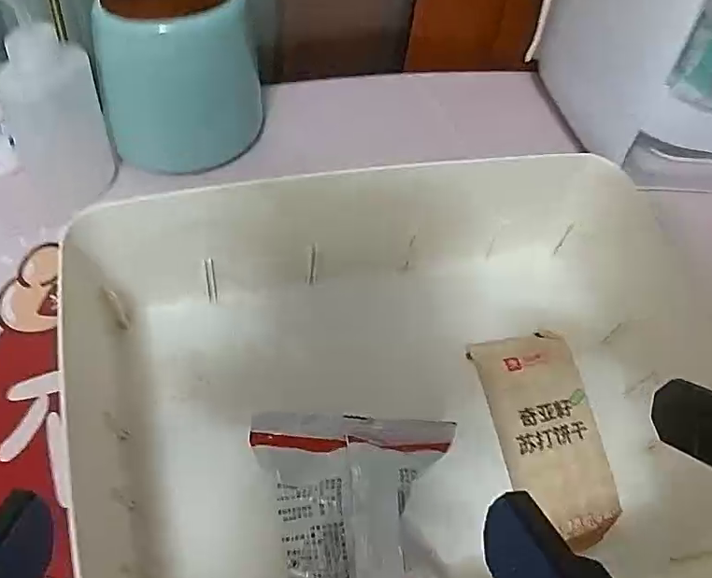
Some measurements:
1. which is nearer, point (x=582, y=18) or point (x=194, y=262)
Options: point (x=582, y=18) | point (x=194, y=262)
point (x=194, y=262)
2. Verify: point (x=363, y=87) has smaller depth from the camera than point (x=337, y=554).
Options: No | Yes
No
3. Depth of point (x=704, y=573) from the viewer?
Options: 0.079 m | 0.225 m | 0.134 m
0.225 m
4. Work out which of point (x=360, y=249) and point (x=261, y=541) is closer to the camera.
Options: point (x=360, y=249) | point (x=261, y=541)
point (x=261, y=541)
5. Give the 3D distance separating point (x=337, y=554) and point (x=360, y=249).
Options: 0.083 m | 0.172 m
0.172 m
